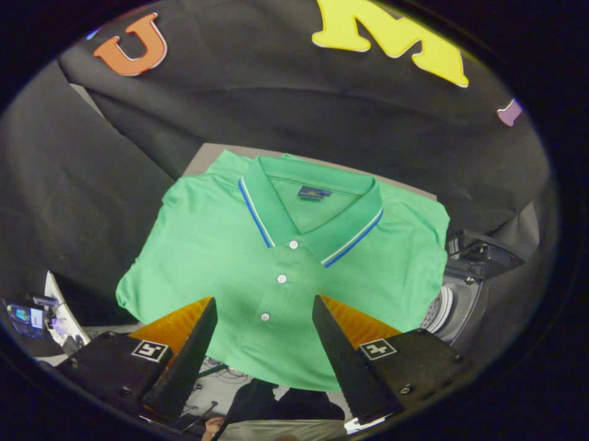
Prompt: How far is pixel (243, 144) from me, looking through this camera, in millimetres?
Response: 769 millimetres

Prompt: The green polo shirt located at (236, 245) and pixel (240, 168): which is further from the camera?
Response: Pixel (240, 168)

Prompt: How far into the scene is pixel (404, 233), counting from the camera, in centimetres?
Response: 19.8 centimetres

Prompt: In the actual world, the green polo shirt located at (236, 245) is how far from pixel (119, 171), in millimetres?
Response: 849 millimetres

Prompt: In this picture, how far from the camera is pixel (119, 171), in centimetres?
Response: 58.2 centimetres

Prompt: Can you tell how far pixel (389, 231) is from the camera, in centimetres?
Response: 19.9 centimetres

